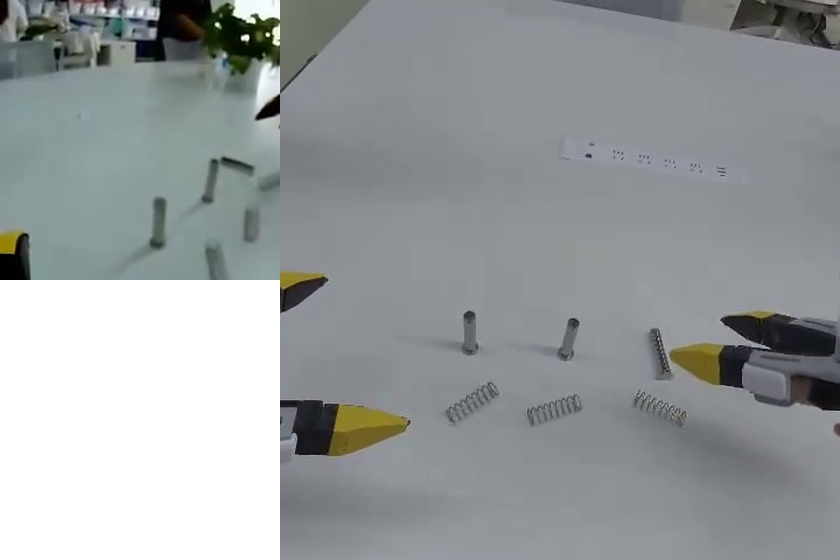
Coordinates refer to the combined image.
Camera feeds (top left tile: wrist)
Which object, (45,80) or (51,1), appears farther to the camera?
(51,1)

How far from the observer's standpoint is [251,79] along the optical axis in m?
0.85

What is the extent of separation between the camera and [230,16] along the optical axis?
0.83m

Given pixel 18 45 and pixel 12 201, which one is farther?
pixel 18 45

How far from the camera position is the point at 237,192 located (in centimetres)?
32.4

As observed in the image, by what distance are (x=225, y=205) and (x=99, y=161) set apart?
0.669 ft

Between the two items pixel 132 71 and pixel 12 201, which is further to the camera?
pixel 132 71

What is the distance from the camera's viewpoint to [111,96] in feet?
2.46

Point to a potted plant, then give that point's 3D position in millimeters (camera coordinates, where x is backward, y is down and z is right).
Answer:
(246,38), at (-805, -369, 379)

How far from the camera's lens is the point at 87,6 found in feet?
14.50

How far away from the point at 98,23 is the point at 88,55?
2.16 meters

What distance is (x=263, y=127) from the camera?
0.55 m

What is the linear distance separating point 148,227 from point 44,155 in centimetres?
23.1

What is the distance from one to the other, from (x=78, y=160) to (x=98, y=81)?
0.58m

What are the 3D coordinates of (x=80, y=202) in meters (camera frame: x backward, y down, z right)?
(-0.306, 0.079, -0.076)

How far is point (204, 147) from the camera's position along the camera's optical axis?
0.45 meters

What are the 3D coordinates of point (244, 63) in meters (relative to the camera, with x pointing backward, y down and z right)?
(-0.817, -0.273, 0.371)

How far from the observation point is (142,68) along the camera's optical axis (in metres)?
1.23
